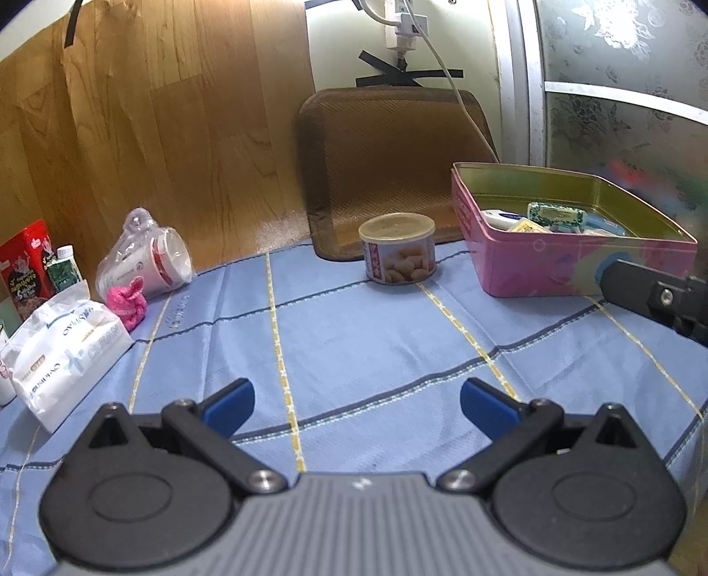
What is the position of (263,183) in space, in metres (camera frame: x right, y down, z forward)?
(-0.169, -0.205, 0.524)

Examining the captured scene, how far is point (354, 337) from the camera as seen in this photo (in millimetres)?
297

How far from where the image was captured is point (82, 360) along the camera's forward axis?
0.251 m

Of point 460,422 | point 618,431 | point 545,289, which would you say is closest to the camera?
point 618,431

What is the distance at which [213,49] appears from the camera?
369mm

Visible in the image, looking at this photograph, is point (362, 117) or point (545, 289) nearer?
point (545, 289)

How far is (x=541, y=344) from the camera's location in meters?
0.256

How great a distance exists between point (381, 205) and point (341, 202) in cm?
7.0

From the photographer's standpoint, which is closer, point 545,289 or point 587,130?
point 545,289

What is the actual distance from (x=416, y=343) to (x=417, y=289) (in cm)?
8.6

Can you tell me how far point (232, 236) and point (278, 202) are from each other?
100 millimetres

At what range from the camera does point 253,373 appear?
270 mm

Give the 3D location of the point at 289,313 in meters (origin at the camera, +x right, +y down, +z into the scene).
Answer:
(-0.076, 0.011, 0.344)

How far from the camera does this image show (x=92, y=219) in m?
0.422

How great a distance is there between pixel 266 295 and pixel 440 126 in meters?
0.427

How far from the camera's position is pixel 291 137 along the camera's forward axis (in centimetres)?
50.3

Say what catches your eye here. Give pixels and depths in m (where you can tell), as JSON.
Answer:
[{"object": "brown mat", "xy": [390, 169], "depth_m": 0.536}, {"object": "white tissue pack", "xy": [62, 350]}, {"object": "blue tablecloth", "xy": [354, 337], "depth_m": 0.297}, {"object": "bagged cups", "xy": [148, 262], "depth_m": 0.406}]

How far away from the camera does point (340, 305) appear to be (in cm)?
34.5
